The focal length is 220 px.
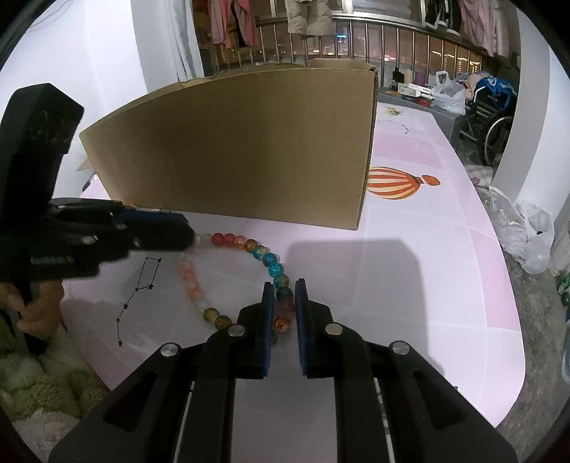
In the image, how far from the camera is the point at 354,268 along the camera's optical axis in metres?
0.138

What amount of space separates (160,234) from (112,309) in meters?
0.089

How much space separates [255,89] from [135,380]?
137 millimetres

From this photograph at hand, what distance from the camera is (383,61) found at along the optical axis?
141.5 centimetres

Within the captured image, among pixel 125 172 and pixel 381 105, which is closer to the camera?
pixel 125 172

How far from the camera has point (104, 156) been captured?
0.164 meters

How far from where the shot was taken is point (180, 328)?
4.72 inches

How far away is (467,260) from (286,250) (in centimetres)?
14.7

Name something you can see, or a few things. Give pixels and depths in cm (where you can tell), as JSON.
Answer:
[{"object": "bead necklace", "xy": [265, 258]}, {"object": "cardboard box", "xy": [249, 142], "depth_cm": 12.4}]

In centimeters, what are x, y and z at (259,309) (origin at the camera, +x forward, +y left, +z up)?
(9.3, 1.0, -3.3)

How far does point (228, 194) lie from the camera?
164mm

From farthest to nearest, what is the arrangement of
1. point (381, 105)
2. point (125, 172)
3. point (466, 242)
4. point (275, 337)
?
point (381, 105) → point (125, 172) → point (466, 242) → point (275, 337)

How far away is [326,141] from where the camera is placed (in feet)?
0.367

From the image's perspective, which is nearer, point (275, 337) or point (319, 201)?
point (275, 337)

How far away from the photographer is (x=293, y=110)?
10.2 cm

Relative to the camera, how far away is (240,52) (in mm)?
1717

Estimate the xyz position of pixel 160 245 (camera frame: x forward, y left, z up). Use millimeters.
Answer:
(116, 72, -6)

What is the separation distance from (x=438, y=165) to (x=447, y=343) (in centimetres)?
23.0
